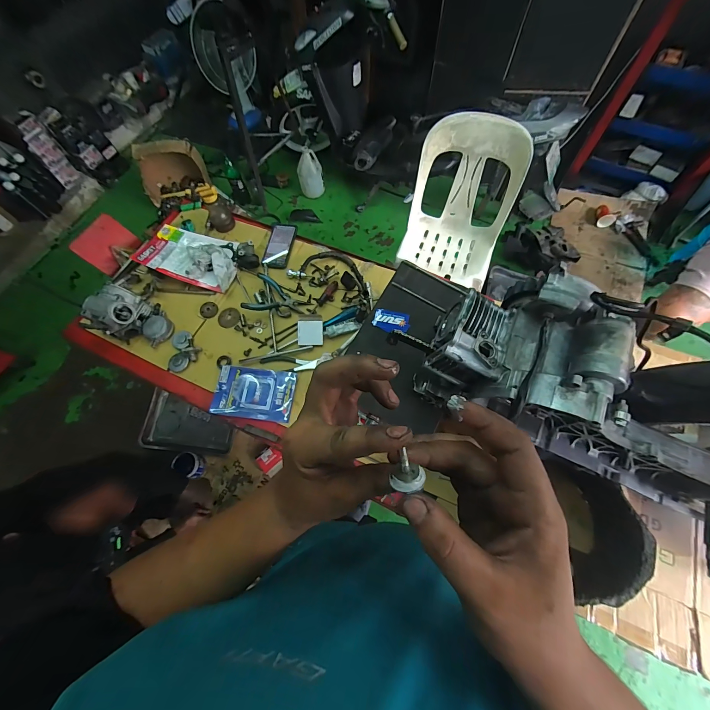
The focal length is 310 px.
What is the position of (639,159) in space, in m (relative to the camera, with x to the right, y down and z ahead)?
(1.727, -1.188, 1.889)

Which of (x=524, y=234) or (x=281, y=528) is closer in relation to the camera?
(x=281, y=528)

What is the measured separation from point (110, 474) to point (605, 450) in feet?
6.95

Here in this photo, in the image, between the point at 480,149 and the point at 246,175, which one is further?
the point at 246,175

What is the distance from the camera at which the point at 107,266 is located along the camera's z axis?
100.1 cm

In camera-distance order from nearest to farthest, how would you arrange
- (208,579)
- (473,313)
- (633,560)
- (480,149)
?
(208,579), (473,313), (633,560), (480,149)

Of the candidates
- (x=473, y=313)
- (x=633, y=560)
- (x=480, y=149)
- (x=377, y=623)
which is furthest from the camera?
(x=480, y=149)

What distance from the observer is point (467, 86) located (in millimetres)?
1699

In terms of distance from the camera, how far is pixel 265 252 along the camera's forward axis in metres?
0.97

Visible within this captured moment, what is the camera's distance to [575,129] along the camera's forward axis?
5.768 ft

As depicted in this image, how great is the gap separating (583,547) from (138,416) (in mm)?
1957

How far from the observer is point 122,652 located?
196 mm

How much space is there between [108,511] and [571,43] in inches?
100.12

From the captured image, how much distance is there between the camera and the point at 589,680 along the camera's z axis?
0.17 m

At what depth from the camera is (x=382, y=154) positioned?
1.89 m

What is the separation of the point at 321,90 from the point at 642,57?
1.56 m

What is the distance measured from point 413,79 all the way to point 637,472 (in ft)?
8.11

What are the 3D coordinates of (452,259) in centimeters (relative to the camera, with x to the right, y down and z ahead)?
(42.0, -41.2, 133.5)

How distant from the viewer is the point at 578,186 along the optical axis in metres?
2.00

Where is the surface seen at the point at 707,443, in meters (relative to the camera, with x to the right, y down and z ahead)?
(0.537, 0.135, 0.473)

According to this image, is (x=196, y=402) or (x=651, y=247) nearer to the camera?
(x=196, y=402)

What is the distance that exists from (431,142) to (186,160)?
1.89 meters

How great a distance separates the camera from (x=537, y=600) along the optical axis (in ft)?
0.52
